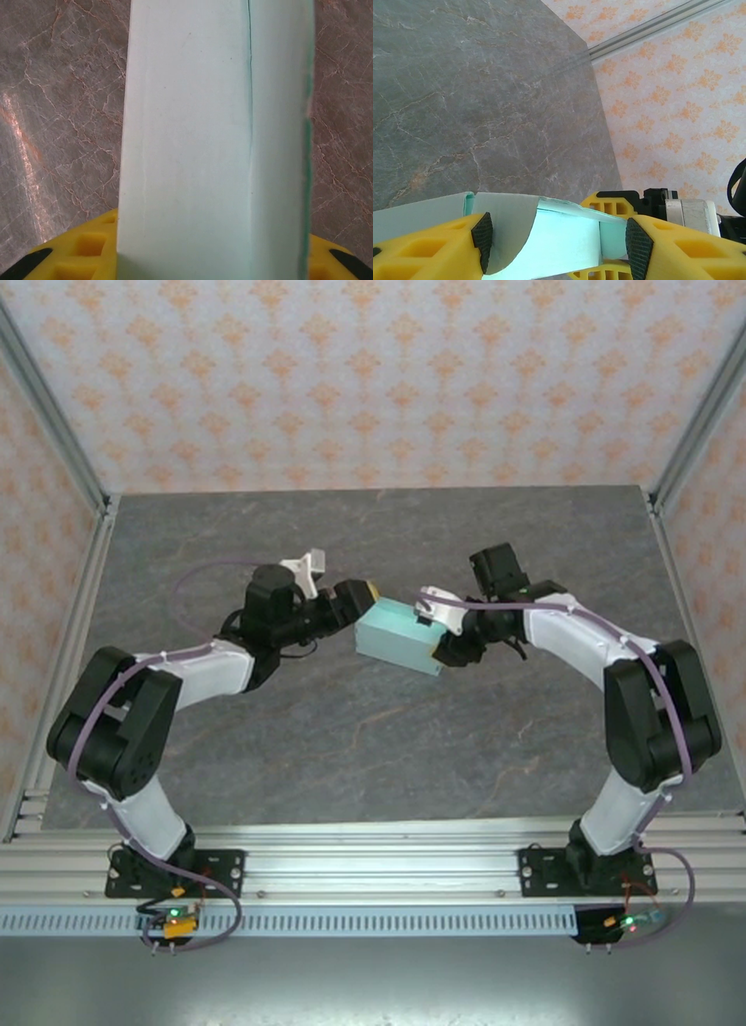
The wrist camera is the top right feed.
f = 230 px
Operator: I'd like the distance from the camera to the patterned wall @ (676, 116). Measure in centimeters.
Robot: I'd estimate 63.4 cm.
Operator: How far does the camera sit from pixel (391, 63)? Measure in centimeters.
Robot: Roughly 19.1 cm.
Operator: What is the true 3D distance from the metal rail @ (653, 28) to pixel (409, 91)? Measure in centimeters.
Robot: 66.8 cm
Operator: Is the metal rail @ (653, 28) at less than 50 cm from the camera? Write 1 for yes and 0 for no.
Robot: 0
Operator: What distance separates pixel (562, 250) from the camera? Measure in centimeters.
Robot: I'd estimate 15.4 cm.
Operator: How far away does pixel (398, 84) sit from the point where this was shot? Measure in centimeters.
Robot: It's about 19.1 cm away.
